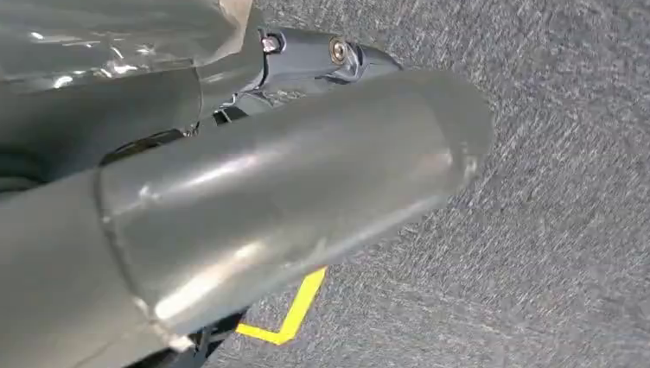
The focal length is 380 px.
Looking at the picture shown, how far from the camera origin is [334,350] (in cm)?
96.2

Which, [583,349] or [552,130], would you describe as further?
[583,349]

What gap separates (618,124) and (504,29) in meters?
0.247

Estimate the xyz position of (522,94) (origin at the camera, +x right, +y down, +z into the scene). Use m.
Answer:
(0.292, -0.132, 0.556)

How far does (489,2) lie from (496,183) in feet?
0.969

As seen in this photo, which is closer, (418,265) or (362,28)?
(362,28)

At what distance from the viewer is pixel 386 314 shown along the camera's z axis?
867 millimetres

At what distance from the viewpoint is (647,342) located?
0.873 metres

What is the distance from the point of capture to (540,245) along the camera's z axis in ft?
2.369

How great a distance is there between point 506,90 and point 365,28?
22.8 cm

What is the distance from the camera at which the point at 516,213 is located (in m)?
0.680

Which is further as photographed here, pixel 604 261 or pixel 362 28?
pixel 604 261

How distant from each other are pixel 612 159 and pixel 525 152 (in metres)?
0.140

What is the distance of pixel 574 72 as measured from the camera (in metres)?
0.533

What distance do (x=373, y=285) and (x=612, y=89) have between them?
0.543 m

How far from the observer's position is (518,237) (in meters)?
0.712

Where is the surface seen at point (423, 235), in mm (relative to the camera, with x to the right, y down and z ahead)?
(188, 99, 722)

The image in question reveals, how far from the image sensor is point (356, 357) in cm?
97.3

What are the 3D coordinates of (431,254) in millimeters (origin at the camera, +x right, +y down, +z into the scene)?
(212, 141, 750)

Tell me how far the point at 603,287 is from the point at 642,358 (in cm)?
31.0

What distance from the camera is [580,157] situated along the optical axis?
0.608 metres
